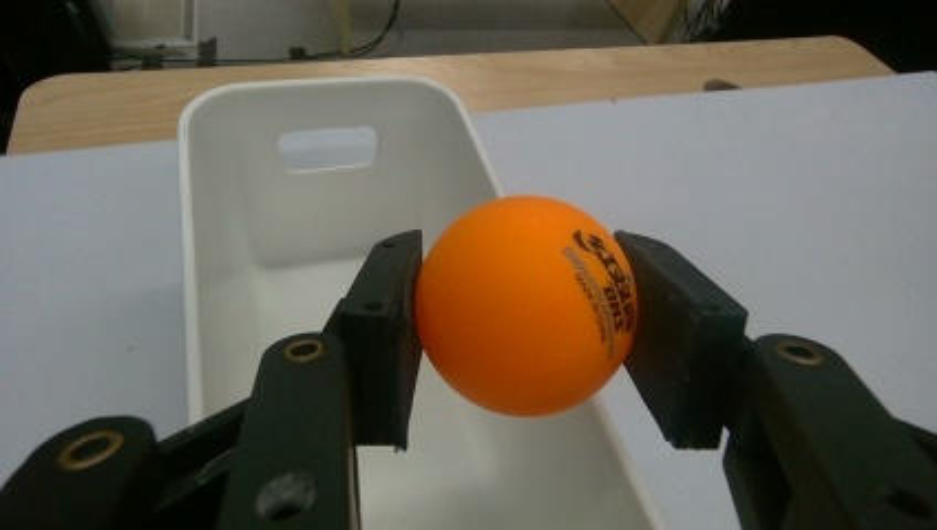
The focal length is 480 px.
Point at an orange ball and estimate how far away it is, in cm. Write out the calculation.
Position in the image: (524, 283)
Edges: (416, 305), (635, 305)
Apparent size = 635 - 416 = 219 px
Physical size ≈ 4.0 cm
Distance = focal length * physical size / apparent size = 480 * 4.0 / 219 = 8.8 cm
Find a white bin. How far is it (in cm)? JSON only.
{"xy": [317, 188], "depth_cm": 21.9}
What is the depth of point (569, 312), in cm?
8.0
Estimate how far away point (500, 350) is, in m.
0.081
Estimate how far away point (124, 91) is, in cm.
33.5
